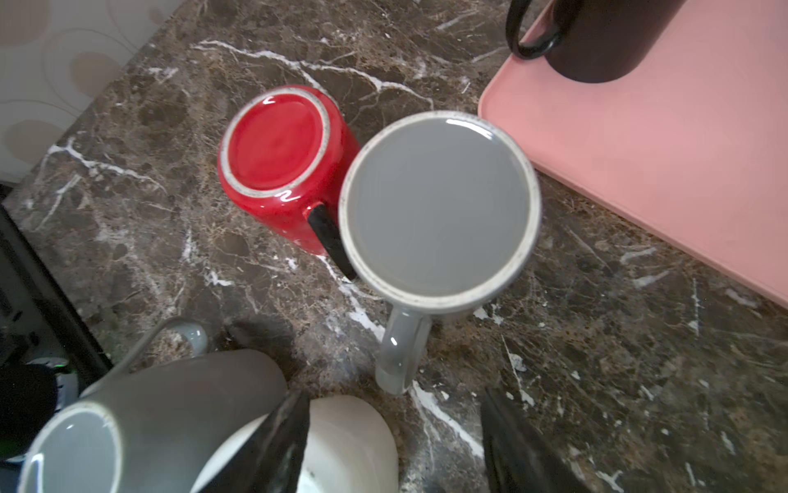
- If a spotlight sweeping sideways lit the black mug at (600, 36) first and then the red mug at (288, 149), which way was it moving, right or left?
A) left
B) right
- A)
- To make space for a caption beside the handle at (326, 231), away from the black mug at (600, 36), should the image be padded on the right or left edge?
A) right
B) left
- B)
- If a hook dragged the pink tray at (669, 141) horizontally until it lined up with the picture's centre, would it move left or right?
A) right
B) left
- B)
